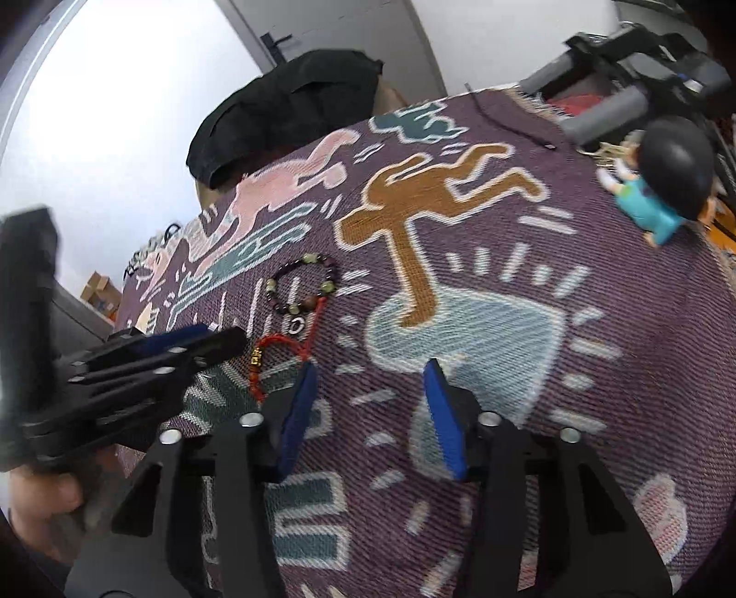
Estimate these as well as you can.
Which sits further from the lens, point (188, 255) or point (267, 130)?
Point (267, 130).
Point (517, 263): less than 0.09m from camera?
No.
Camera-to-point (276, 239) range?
Roughly 0.286m.
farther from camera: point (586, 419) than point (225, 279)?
No.
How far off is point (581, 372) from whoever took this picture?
Roughly 0.109m.
